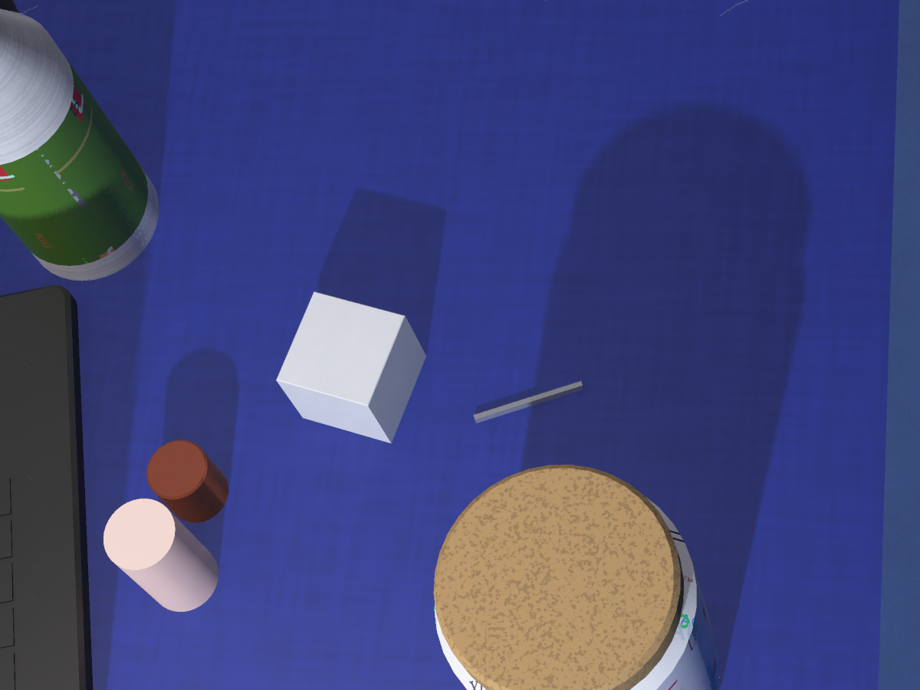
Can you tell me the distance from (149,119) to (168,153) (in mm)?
21

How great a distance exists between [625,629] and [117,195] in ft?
1.06

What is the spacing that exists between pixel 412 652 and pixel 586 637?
0.491ft

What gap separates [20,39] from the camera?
2.565ft

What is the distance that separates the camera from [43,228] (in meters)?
0.85

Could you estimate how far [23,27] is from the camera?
789mm

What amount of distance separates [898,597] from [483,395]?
0.38m

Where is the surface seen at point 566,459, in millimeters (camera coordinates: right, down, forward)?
(43, 46, 814)

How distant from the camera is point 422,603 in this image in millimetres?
801

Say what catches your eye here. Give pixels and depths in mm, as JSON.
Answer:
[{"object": "jar", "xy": [571, 589], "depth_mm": 666}]

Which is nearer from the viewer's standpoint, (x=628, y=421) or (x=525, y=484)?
(x=525, y=484)

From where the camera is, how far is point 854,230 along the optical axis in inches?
32.68

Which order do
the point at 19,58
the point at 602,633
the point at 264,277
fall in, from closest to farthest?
the point at 602,633, the point at 19,58, the point at 264,277

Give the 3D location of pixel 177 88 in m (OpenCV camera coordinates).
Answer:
(-0.129, -0.117, 0.927)

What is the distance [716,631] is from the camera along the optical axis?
77.3 cm

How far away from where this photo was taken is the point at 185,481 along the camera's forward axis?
2.658ft

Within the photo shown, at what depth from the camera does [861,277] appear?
82.1 cm

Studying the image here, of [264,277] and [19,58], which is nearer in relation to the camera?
[19,58]
